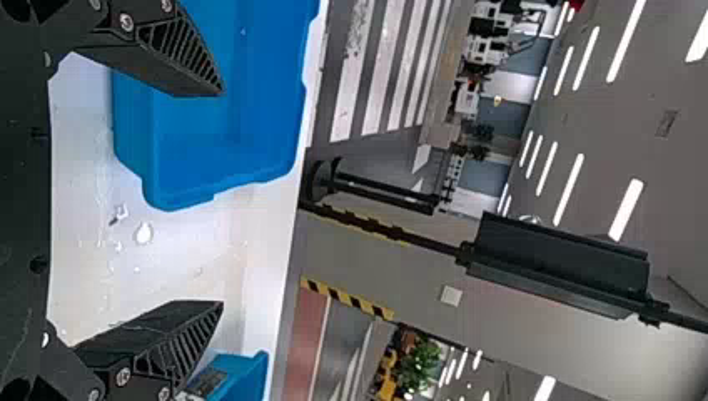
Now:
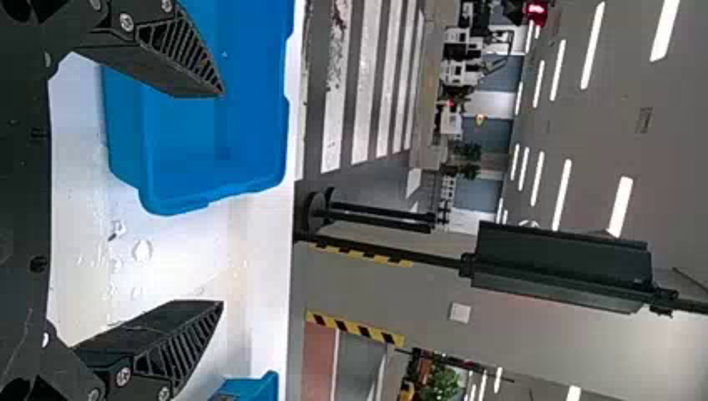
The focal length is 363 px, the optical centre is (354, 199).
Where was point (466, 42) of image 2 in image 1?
[495, 18]
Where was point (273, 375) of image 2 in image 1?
[264, 355]
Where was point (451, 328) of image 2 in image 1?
[441, 309]
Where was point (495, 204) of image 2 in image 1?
[500, 189]
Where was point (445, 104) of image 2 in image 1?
[463, 81]
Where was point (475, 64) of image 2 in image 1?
[500, 42]
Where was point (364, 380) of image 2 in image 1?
[350, 344]
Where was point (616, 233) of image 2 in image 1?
[617, 236]
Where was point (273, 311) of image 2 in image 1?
[269, 290]
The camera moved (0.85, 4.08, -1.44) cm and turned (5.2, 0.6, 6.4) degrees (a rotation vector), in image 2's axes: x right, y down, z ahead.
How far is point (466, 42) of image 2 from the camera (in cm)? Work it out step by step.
Match in image 1: (495, 18)
Lens distortion: small
Corrected for the turn = (495, 18) rotated by (-5.2, -0.6, -6.4) degrees = (467, 44)
Parallax in y = 44 - 42 = 2 px, too small to triangulate
Estimated depth ≈ 874.2 cm
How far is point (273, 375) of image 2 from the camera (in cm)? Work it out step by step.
Match in image 1: (264, 355)
Lens distortion: small
Corrected for the turn = (264, 355) rotated by (-5.2, -0.6, -6.4) degrees = (276, 406)
Parallax in y = 406 - 375 = 31 px
Pixels from centre = 406 - 199 = 207 px
Depth = (focal length × move down - pixels from centre × move ahead) / parallax = (363 × 4.08 - 207 × (-1.44)) / 31 = (1481.04 - (-298.08)) / 31 = 1779.12 / 31 = 57.4 cm
